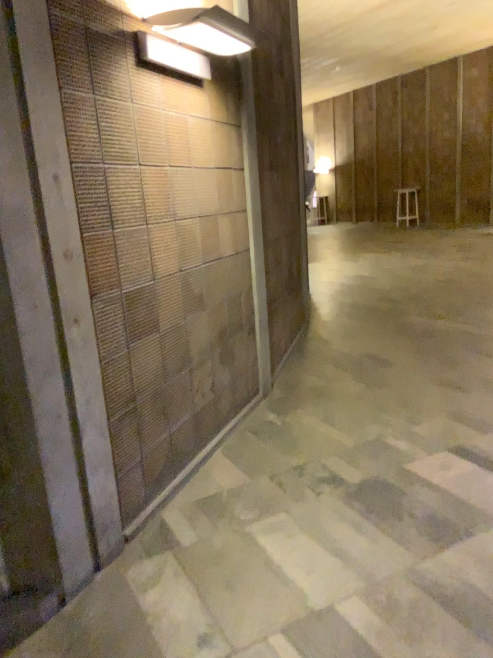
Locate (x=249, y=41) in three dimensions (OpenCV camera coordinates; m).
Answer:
(0.02, -1.38, 2.64)

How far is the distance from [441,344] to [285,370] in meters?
1.47

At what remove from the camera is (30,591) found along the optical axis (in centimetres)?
194

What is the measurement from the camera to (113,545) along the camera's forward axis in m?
2.21

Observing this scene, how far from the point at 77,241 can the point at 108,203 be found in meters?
0.27

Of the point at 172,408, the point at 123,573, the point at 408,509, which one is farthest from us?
the point at 172,408

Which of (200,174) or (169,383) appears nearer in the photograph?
(169,383)

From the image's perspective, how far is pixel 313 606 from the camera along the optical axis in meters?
1.87

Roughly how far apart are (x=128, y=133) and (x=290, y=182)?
9.39 ft

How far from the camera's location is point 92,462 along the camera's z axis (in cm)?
207

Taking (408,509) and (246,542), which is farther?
(408,509)

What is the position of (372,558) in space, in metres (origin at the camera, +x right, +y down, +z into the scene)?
(0.50, 0.93, 2.12)

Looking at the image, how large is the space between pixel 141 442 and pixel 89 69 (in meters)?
1.54

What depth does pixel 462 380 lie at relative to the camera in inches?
155

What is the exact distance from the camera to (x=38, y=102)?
177 cm

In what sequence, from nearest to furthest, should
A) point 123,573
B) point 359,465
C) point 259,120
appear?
point 123,573, point 359,465, point 259,120

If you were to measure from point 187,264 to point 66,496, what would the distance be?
1.28 m

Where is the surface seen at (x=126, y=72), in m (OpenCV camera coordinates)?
(-0.50, -1.04, 2.23)

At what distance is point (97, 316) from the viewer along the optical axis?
2.12 m

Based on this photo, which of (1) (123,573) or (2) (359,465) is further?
(2) (359,465)

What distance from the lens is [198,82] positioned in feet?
9.34

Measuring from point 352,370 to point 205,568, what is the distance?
2513 millimetres

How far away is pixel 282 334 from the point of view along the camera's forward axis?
465 centimetres
